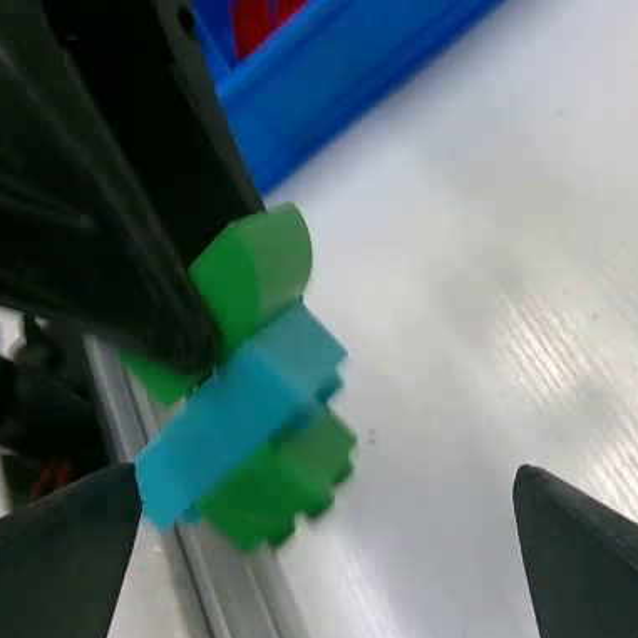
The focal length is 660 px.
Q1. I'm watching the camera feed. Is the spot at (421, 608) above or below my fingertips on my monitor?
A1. In the shot, the spot at (421, 608) is below the fingertips.

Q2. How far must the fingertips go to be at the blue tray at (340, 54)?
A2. Something like 33.7 centimeters.

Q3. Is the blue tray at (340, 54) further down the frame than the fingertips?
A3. No.

